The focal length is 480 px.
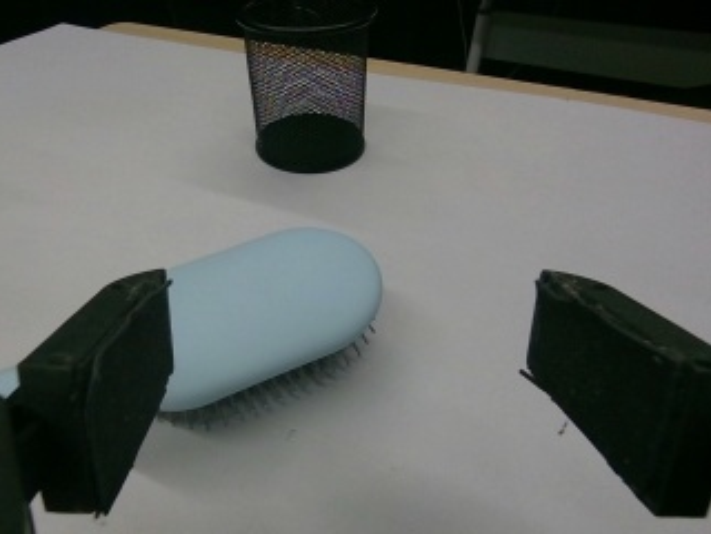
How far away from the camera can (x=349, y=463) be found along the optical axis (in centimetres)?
18.7

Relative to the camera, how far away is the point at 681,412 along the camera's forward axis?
0.068 m

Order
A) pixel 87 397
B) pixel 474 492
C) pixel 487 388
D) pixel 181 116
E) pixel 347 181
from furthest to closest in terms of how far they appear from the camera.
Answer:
pixel 181 116
pixel 347 181
pixel 487 388
pixel 474 492
pixel 87 397

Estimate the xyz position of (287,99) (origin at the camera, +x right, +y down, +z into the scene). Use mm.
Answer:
(-43, -106, 303)

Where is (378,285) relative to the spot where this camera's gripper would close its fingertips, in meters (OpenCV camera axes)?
(0.012, 0.001, 0.088)

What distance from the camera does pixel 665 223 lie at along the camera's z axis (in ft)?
1.035

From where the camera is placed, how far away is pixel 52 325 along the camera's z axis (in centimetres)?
22.5

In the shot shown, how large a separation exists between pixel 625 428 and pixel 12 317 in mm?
261

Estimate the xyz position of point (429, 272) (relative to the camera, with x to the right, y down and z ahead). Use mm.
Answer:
(40, 3, 270)

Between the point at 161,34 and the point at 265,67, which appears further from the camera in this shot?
the point at 161,34

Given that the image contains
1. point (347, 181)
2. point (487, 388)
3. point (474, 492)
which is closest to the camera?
point (474, 492)

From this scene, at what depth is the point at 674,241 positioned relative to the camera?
0.991 feet

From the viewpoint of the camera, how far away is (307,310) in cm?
18.6

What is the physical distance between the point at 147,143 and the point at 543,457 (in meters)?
0.333

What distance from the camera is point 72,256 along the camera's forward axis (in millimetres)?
262

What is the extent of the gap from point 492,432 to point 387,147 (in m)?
0.232

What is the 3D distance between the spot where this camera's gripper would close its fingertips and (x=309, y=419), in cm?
10.6

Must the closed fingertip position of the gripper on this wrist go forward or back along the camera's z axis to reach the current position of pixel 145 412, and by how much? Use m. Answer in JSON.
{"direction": "back", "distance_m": 0.036}

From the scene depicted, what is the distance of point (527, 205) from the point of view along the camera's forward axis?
32.1 cm

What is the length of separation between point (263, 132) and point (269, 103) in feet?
0.085

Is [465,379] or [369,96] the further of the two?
[369,96]

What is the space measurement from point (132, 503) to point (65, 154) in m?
0.282

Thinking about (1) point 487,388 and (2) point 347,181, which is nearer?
(1) point 487,388

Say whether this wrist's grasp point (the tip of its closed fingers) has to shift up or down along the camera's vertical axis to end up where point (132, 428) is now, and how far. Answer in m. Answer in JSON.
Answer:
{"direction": "down", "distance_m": 0.019}

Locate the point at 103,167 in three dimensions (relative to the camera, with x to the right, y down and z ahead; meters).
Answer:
(-0.183, -0.072, 0.333)

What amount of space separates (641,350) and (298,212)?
0.248 metres

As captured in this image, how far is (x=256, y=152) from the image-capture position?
1.174 ft
